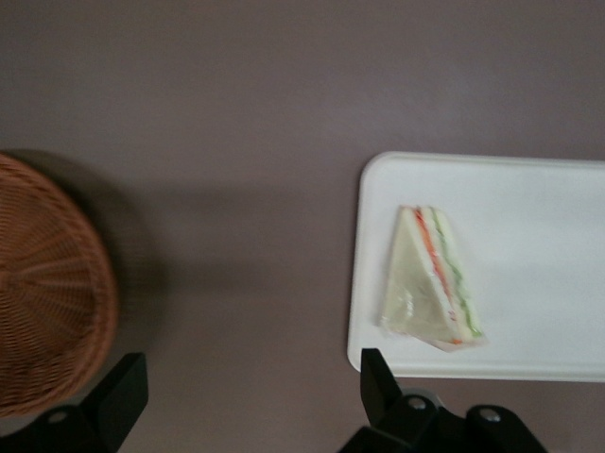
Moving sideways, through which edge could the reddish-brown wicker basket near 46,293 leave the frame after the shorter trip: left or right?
left
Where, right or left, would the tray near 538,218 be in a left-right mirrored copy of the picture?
left
